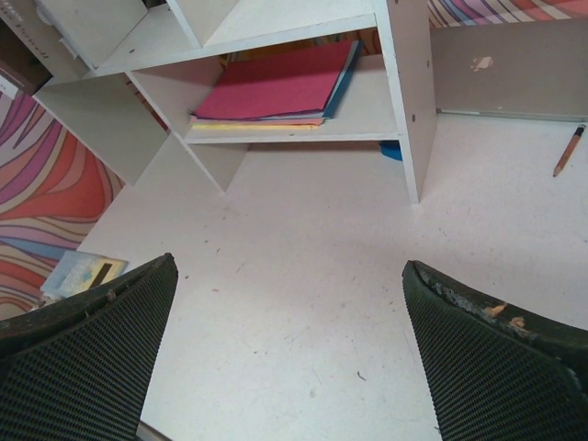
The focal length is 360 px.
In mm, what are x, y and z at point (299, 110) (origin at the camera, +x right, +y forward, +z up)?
(8, 442, 138)

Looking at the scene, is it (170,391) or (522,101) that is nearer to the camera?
(170,391)

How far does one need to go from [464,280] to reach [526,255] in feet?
0.222

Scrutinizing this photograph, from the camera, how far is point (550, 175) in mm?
417

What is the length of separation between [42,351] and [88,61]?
500 millimetres

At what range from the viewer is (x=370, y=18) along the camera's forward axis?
0.291 metres

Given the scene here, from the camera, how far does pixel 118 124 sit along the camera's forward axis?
27.49 inches

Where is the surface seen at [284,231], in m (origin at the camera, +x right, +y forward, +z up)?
(-0.012, 0.521, -0.010)

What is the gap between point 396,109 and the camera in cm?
35.6

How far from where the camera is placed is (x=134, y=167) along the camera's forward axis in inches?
29.14

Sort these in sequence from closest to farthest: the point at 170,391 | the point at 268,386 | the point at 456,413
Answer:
the point at 456,413
the point at 268,386
the point at 170,391

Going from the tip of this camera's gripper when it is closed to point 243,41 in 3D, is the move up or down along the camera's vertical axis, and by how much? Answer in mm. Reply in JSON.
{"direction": "up", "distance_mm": 194}

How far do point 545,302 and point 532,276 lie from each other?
29 mm

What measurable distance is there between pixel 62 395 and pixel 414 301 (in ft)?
0.370

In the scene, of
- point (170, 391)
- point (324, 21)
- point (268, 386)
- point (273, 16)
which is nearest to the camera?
point (324, 21)

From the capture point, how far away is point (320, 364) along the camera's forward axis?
1.286 ft

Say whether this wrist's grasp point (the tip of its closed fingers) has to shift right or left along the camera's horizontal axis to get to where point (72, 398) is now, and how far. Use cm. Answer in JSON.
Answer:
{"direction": "left", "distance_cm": 4.8}

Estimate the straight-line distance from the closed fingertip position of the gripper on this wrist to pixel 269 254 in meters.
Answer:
0.359

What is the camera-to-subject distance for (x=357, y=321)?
404 mm

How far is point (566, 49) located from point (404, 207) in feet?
1.076

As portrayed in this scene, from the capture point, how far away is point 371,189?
504 millimetres

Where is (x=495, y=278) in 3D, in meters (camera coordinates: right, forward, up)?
(0.211, 0.375, -0.057)

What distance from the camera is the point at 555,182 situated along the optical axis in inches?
16.16

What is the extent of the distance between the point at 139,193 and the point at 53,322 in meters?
0.691

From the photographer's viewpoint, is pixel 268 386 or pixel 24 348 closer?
pixel 24 348

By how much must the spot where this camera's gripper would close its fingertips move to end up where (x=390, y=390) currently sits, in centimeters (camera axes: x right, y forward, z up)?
(9.7, 20.2, -14.5)

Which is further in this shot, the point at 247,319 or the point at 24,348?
the point at 247,319
